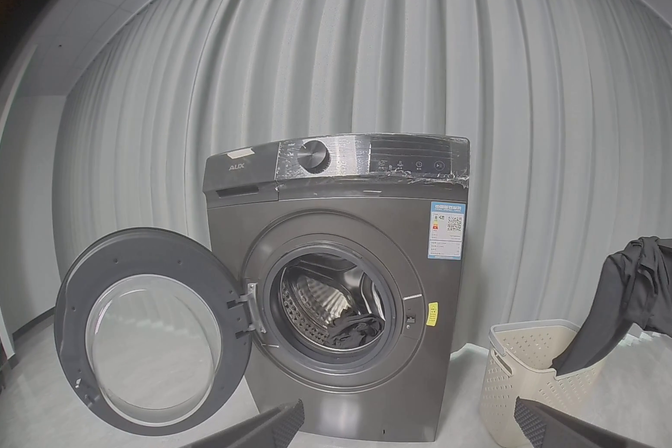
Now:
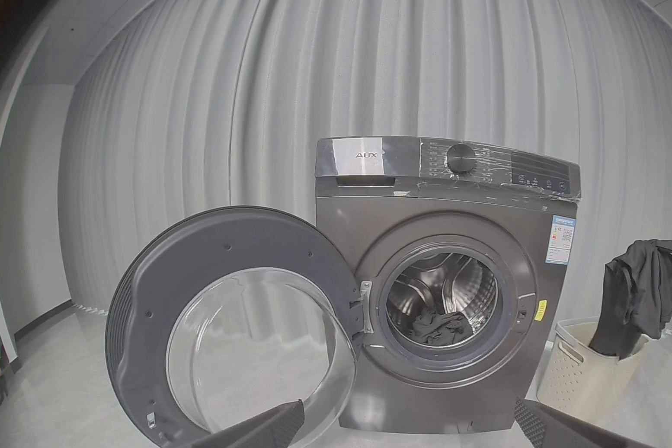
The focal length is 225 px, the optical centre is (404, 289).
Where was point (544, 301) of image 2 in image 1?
[434, 304]
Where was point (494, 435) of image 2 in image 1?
[414, 447]
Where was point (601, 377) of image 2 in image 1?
[536, 392]
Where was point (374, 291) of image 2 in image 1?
[258, 293]
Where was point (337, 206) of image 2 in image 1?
[218, 216]
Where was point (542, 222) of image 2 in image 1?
[419, 211]
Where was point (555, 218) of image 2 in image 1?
[435, 205]
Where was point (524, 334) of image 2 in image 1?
[418, 340]
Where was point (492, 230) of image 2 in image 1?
[358, 225]
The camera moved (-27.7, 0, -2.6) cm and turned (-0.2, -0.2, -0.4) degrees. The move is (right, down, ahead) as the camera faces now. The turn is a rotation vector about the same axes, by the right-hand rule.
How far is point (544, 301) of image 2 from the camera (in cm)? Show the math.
In image 1: (434, 304)
Lens distortion: too large to triangulate
Depth ≈ 50.0 cm
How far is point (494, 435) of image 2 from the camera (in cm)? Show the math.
In image 1: (414, 447)
Lens distortion: too large to triangulate
Depth ≈ 66.5 cm
